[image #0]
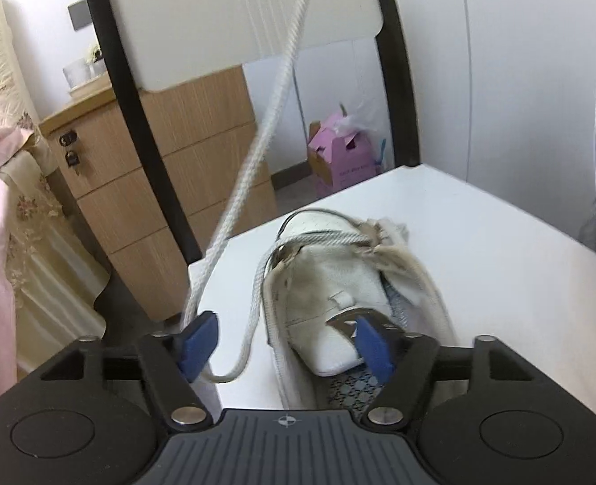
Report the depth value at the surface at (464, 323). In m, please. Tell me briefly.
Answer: The depth is 0.236 m.
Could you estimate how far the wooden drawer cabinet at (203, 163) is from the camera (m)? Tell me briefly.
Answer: Close to 0.652 m.
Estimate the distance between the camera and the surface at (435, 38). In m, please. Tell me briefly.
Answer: The depth is 0.522 m.
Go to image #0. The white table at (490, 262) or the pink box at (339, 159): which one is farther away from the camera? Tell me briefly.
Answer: The pink box, by depth.
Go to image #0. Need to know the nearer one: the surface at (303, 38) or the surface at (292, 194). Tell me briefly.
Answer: the surface at (303, 38)
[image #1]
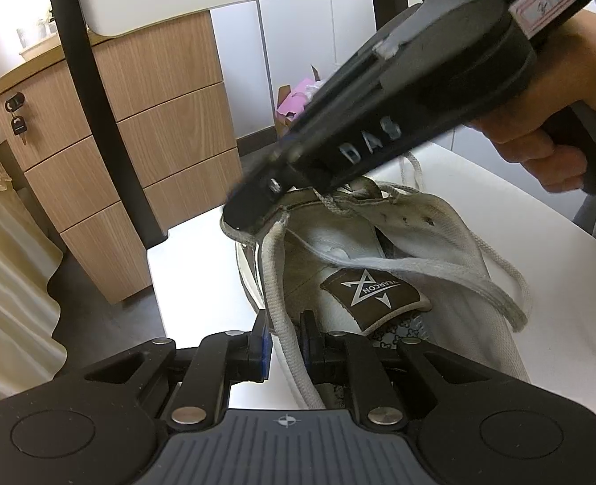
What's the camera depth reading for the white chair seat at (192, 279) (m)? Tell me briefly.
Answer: Its depth is about 0.255 m.
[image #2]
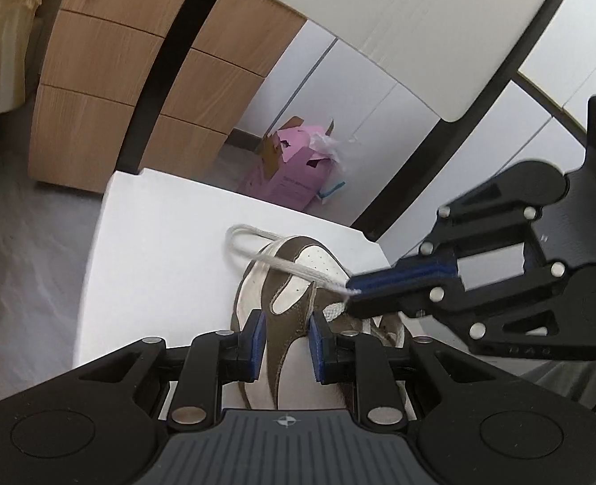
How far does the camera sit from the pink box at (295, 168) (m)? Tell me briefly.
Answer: 0.809 m, roughly.
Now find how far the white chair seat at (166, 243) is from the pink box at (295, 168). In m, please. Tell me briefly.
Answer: Around 0.604 m, point to point.
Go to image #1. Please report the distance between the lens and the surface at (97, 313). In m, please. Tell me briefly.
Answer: Its depth is about 0.725 m.
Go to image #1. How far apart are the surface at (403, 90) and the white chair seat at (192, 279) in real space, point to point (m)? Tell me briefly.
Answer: Approximately 0.221 m.
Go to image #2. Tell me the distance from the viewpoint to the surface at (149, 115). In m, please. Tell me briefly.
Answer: Approximately 0.238 m.
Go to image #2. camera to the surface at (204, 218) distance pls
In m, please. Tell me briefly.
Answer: I'd estimate 0.284 m.
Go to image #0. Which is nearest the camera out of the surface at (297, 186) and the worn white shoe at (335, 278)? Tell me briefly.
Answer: Should be the worn white shoe at (335, 278).
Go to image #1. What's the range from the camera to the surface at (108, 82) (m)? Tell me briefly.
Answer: 0.434 m or so.
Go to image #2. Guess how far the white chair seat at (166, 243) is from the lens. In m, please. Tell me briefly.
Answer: Somewhere near 0.242 m.
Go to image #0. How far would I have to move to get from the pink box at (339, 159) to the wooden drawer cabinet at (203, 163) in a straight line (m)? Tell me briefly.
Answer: They're about 0.361 m apart.
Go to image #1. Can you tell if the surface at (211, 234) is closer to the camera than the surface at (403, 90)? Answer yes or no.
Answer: No.
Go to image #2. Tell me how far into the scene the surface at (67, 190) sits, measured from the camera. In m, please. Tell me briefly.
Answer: Estimated at 0.643 m.
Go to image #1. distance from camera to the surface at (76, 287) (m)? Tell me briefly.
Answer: About 0.790 m.
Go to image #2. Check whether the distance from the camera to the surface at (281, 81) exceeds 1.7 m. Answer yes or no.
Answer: No.
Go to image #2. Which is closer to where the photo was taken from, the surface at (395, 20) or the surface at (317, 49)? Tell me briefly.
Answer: The surface at (395, 20), by the look of it.
